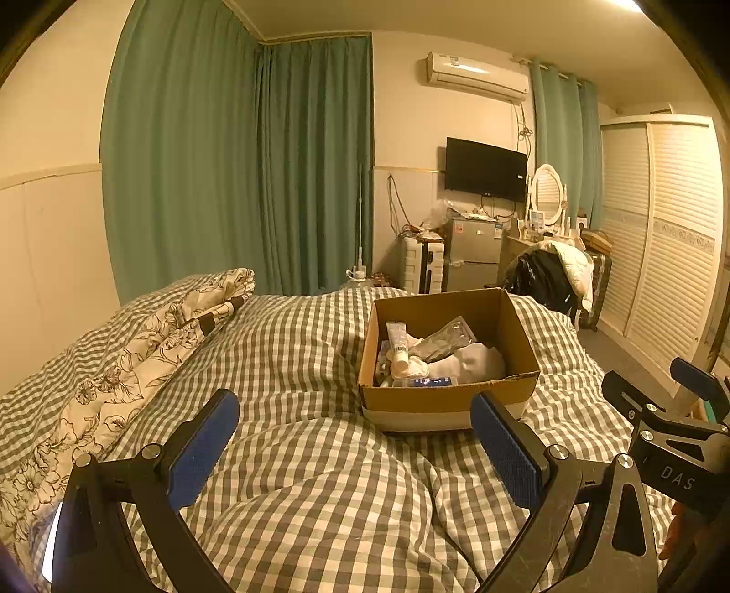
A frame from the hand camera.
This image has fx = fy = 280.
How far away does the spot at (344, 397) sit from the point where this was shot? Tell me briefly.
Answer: About 0.4 m from the camera.
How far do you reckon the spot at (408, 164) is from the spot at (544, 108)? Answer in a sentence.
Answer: It comes to 1.4 m.
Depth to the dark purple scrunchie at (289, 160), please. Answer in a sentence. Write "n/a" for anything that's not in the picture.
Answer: n/a
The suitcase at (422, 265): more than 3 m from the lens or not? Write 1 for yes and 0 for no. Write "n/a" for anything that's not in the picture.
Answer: 0
